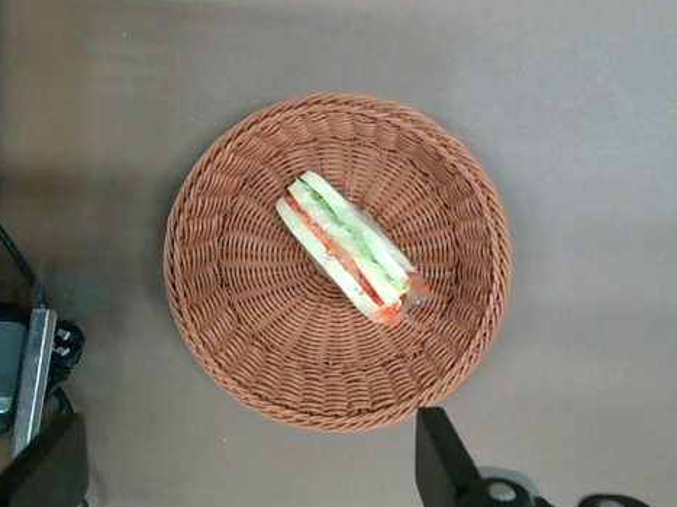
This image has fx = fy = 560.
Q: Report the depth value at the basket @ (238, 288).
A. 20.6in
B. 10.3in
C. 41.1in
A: A.
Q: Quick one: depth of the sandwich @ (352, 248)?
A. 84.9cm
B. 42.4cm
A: B.
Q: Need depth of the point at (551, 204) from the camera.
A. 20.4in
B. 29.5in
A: A.
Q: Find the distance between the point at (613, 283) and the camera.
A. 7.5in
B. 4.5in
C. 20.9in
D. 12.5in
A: C.
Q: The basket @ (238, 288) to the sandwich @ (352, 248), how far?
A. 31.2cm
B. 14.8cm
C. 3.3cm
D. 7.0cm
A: B.
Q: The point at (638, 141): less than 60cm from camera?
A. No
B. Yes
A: B.
